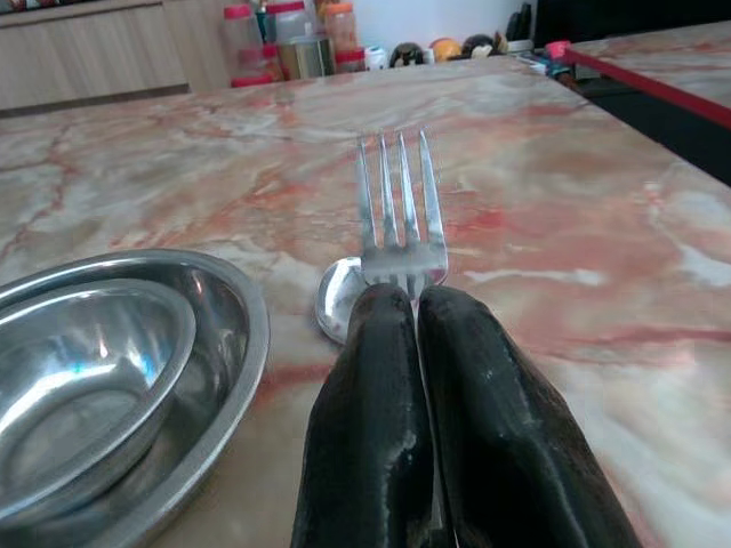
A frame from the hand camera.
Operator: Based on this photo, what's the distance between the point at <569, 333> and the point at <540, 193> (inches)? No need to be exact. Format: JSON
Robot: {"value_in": 6}
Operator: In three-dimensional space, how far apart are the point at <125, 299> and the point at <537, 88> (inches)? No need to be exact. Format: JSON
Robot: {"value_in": 23}
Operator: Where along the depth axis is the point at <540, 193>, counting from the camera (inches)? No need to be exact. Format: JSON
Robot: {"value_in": 14}
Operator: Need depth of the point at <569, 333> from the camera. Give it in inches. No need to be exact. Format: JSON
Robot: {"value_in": 9}
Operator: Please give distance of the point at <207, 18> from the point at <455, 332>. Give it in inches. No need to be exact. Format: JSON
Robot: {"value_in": 48}
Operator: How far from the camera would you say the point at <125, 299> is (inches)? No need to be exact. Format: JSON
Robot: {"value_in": 8}
